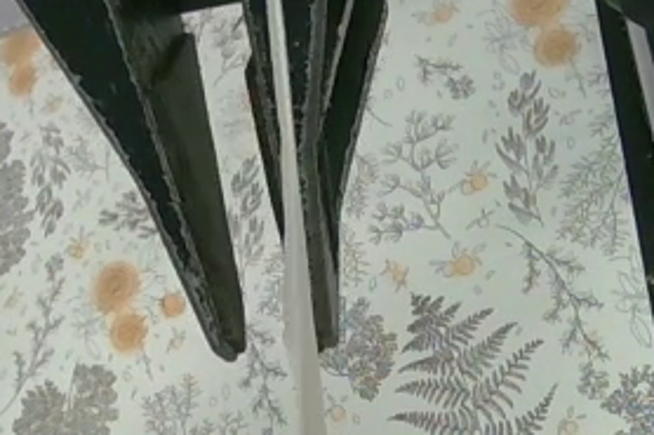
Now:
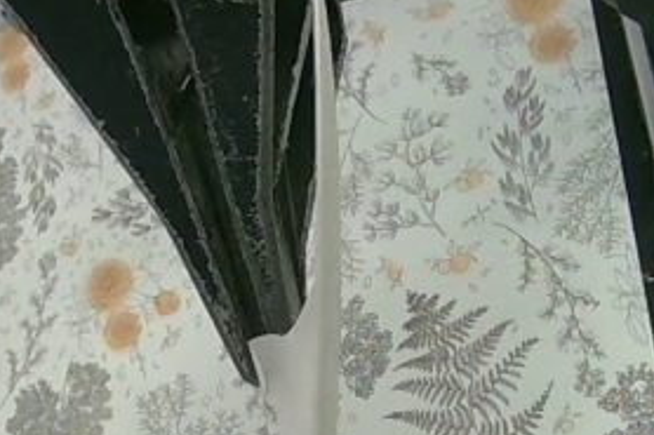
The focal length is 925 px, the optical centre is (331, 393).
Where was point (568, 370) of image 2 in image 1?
[572, 372]
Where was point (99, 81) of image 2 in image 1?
moved
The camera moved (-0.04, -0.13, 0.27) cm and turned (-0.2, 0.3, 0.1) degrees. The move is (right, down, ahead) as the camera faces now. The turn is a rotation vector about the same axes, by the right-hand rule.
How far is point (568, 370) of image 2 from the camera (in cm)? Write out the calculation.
Match in image 1: (572, 372)
Lens distortion: small
With the camera's turn undone = (572, 372) rotated by (0.2, -0.3, -0.1) degrees = (567, 368)
Parallax in y = 368 - 370 = -2 px, too small to triangulate
Depth ≈ 53.1 cm
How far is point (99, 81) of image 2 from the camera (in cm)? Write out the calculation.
Match in image 1: it moved, so can't triangulate
Depth ≈ 14.6 cm
